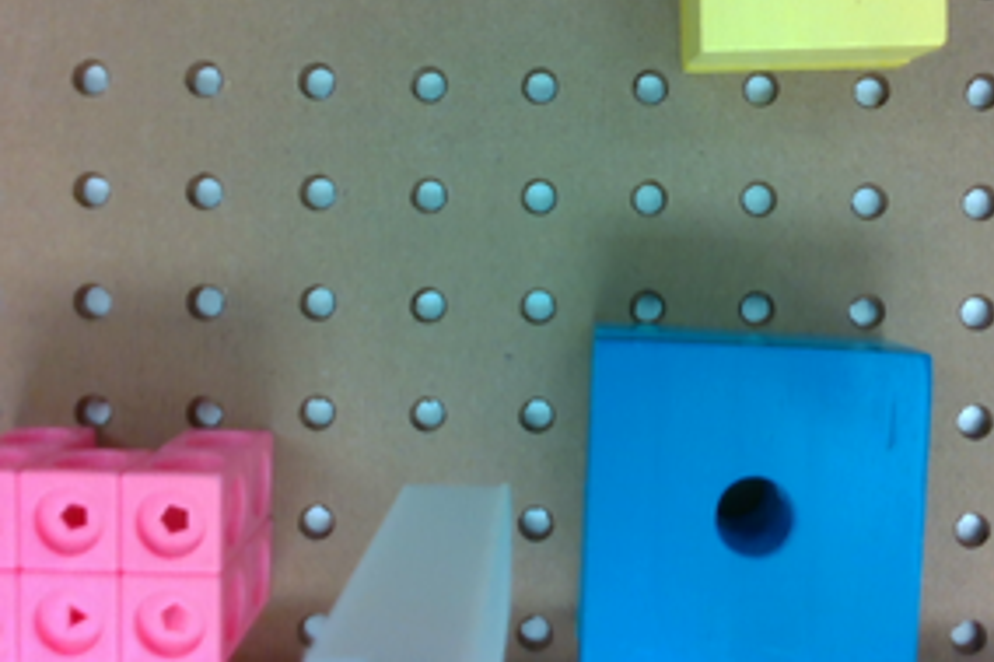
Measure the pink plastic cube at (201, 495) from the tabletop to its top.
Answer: Roughly 3.9 centimeters.
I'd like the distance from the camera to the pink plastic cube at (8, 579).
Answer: Roughly 20.9 centimeters.
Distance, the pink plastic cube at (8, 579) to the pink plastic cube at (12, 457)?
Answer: Roughly 2.5 centimeters.
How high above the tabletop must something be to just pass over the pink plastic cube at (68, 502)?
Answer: Roughly 3.9 centimeters.
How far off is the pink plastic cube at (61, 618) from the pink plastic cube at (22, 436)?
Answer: Roughly 4.5 centimeters.
